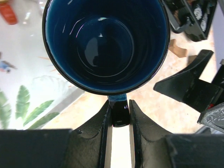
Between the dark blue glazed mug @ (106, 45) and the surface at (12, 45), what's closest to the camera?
dark blue glazed mug @ (106, 45)

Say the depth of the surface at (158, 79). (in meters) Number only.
0.429

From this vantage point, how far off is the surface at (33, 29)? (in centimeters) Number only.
24.9

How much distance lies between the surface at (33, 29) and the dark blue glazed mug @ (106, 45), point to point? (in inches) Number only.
6.5

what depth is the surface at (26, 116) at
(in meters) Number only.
0.245

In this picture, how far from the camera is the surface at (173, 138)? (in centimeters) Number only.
3.3

